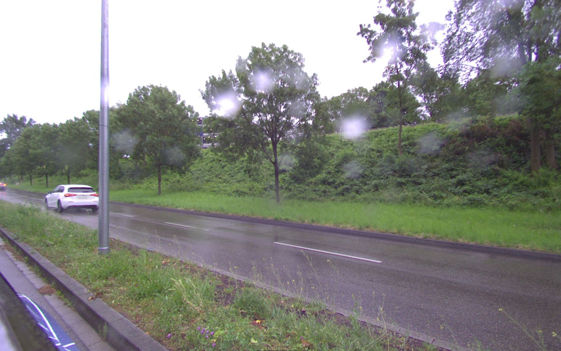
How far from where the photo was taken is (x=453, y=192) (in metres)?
14.6

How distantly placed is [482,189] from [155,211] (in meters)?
18.2

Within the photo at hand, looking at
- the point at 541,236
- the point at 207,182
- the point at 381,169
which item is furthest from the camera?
the point at 207,182

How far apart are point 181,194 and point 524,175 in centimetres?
2428

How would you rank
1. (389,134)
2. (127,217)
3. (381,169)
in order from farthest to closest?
(389,134) > (381,169) > (127,217)

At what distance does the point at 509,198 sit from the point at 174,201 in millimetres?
20299

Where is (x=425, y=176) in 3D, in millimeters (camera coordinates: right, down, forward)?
(9110, 97, 17786)

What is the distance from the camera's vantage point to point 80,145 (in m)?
34.0

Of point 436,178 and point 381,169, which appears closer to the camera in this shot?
point 436,178

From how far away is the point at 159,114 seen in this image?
24.2 metres

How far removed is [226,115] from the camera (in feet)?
48.7

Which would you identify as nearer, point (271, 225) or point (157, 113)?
point (271, 225)

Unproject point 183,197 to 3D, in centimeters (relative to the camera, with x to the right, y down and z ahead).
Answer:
(-759, 181, 2382)

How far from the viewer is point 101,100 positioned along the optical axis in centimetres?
528

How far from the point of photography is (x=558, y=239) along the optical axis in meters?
7.36

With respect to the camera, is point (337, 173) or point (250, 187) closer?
point (337, 173)

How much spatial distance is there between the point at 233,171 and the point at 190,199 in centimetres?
922

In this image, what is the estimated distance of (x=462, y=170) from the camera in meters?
16.3

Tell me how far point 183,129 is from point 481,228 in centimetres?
2261

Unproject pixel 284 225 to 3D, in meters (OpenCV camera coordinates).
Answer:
(0.34, 1.96, 11.66)

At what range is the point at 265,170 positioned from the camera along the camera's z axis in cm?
2457

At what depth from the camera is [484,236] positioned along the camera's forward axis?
7845 millimetres

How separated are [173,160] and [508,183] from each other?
22.7m
